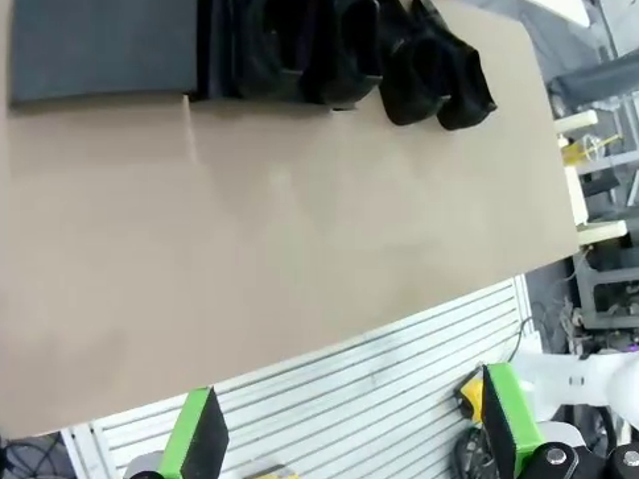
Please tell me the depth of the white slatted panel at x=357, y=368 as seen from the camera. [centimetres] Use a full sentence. Relative to the camera, the white slatted panel at x=357, y=368 sits at a depth of 82.9 cm.
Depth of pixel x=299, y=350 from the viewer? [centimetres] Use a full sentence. The z-distance from the camera to pixel x=299, y=350 is 61.9 cm.
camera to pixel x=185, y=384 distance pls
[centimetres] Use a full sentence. Relative to the camera, pixel x=185, y=384 sits at a depth of 53.3 cm.
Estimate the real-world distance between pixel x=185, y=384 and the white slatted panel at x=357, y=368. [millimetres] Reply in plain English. Straight-line distance, pixel x=185, y=384 to the white slatted panel at x=357, y=368: 377 mm.
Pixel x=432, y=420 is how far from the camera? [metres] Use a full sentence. The z-distance from the camera to pixel x=432, y=420 is 0.910 m.
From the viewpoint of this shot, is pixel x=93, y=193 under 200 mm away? no
